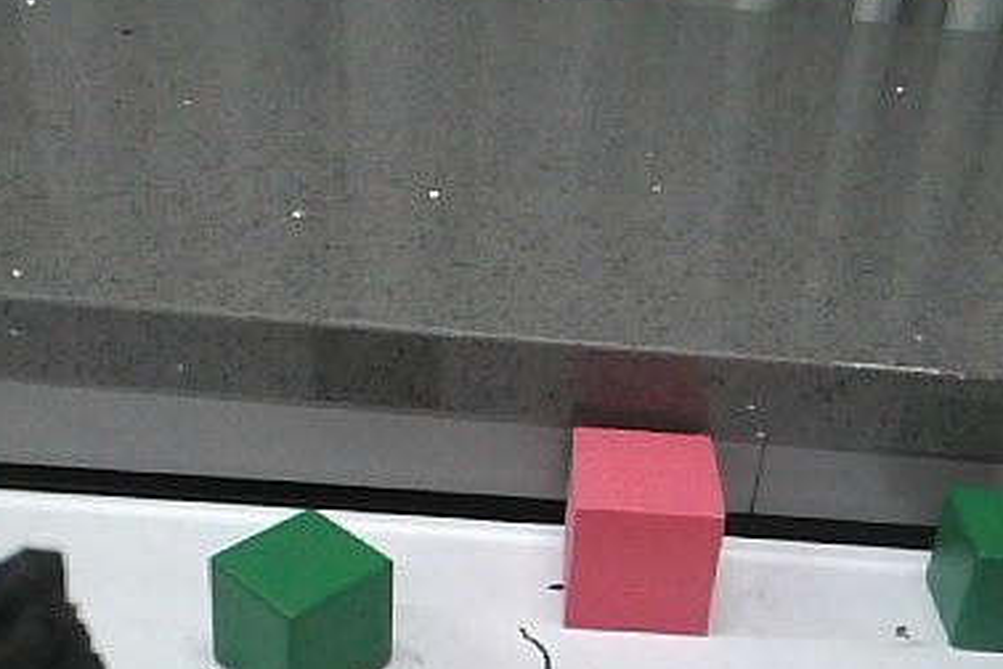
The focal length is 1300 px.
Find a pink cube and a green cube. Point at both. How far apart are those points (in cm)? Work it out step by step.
Pink cube: pixel (643, 532), depth ≈ 50.1 cm
Green cube: pixel (301, 593), depth ≈ 45.6 cm
Gap across the image ≈ 12.3 cm
Depth gap = 50.1 - 45.6 = 4.5 cm
Total distance = sqrt(gap across the image^2 + depth gap^2) = sqrt(12.3^2 + 4.5^2) = 13.1 cm
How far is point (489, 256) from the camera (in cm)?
60.9
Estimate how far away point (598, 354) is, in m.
0.54
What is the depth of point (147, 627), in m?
0.50
